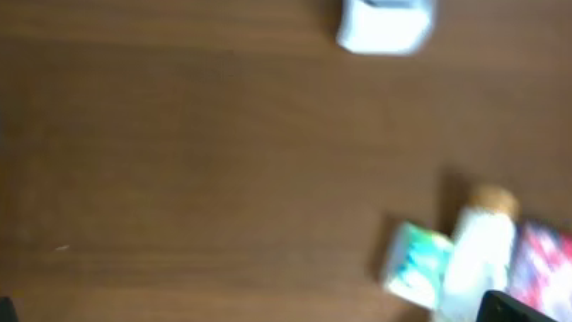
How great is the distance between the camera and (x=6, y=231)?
0.462 m

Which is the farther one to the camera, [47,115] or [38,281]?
[47,115]

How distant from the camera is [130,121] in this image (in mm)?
509

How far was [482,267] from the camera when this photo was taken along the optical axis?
487mm

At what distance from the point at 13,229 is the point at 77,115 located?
0.139m

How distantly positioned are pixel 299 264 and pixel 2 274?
31.1 cm

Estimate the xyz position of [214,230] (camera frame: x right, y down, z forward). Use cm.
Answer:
(-7.9, 7.5, 49.7)

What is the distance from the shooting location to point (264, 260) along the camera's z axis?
49.8cm

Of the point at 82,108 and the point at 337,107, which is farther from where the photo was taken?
the point at 337,107

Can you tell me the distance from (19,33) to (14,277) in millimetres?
277

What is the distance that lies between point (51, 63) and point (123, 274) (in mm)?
255

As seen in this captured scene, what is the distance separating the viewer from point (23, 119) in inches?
19.31

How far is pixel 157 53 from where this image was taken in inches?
20.94

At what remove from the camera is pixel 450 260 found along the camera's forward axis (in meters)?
0.496

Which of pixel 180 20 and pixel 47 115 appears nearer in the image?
pixel 47 115

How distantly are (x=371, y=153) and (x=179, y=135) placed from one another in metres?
0.223

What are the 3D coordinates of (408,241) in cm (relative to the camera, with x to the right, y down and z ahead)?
(12.8, 8.5, 49.8)

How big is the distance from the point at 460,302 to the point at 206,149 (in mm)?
313

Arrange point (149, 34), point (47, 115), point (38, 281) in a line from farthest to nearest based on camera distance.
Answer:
point (149, 34), point (47, 115), point (38, 281)

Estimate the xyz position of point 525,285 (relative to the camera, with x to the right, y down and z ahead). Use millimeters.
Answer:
(242, 126, 482)

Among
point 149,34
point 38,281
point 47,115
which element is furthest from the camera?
point 149,34

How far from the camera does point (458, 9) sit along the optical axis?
60.5 centimetres

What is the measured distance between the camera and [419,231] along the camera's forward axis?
19.77 inches
